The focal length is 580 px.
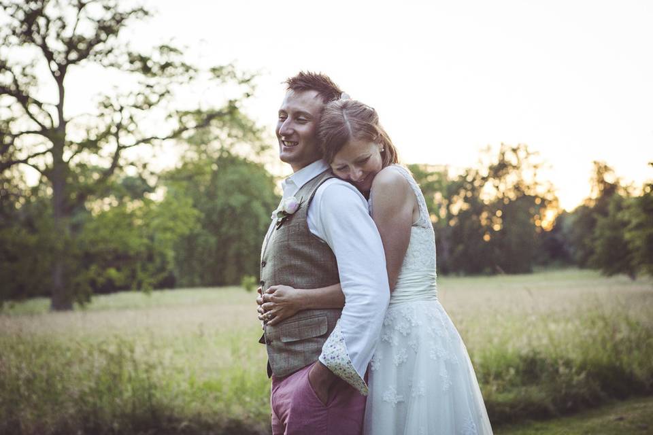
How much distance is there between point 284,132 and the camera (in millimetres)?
2627

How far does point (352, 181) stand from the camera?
8.39 ft

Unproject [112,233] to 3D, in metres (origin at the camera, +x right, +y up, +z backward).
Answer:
(-7.26, -0.54, -19.77)

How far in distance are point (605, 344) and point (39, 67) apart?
17382 millimetres

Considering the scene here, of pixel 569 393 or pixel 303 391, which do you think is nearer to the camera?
pixel 303 391

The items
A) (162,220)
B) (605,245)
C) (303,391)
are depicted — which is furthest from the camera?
(605,245)

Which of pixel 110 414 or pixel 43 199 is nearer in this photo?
pixel 110 414

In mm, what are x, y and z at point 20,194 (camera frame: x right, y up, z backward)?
(-9230, 688, -17578)

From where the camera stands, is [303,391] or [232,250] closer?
[303,391]

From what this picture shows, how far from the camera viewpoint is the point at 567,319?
8031 mm

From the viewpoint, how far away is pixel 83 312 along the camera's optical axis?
1416 centimetres

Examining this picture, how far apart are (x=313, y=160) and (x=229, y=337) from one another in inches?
253

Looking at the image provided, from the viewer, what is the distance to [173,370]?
245 inches

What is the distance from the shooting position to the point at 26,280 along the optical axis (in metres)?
16.6

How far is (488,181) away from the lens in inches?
1464

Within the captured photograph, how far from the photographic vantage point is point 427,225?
257 centimetres

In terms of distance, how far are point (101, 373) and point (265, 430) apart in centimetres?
168

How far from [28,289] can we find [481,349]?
15031mm

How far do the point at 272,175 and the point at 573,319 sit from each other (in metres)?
31.9

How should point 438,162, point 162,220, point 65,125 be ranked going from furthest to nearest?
point 438,162
point 162,220
point 65,125

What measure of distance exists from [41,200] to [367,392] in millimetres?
18312

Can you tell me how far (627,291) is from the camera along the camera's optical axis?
11.1m

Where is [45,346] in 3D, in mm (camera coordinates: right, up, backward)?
(-3315, -1519, -6863)
